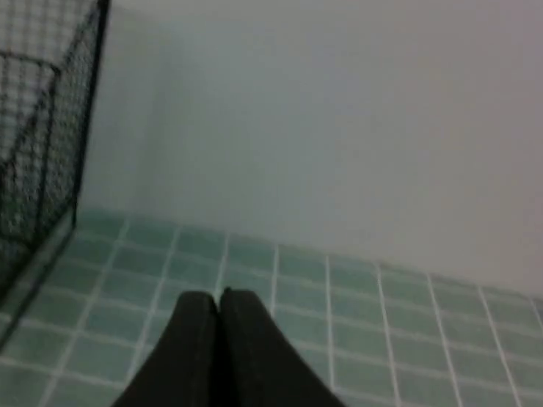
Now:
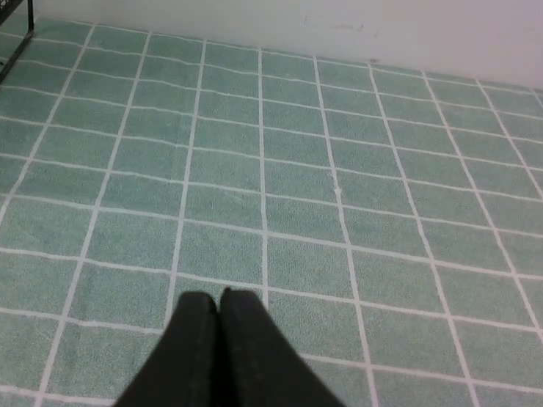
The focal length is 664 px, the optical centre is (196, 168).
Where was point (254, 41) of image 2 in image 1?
[271, 238]
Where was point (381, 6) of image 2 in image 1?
[389, 218]
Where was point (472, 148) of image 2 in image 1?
[469, 369]
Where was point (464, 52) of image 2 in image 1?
[467, 261]
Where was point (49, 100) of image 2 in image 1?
[81, 305]
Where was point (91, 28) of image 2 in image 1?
[125, 223]
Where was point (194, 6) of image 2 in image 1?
[217, 206]
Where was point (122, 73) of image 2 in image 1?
[150, 272]
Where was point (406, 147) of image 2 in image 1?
[406, 365]
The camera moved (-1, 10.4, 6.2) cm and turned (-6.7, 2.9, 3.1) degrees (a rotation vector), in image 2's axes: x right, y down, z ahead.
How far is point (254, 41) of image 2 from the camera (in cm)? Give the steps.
Match in image 1: (271, 238)
Lens distortion: small
With the camera's turn undone = (271, 238) rotated by (6.7, -2.9, -3.1) degrees = (238, 157)
Parallax in y = 157 − 41 = 116 px
Pixels from centre = 157 − 168 = -11 px
Depth = (focal length × move down − pixels from centre × move ahead) / parallax = (664 × 10.4 − (-11) × 6.2) / 116 = (6905.6 − (-68.2)) / 116 = 6973.8 / 116 = 60.1 cm
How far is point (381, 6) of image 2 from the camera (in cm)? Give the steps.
Match in image 1: (389, 218)
Lens distortion: small
With the camera's turn undone = (389, 218) rotated by (6.7, -2.9, -3.1) degrees = (353, 131)
Parallax in y = 131 − 6 = 125 px
Pixels from centre = 131 − 168 = -37 px
Depth = (focal length × move down − pixels from centre × move ahead) / parallax = (664 × 10.4 − (-37) × 6.2) / 125 = (6905.6 − (-229.4)) / 125 = 7135 / 125 = 57.1 cm
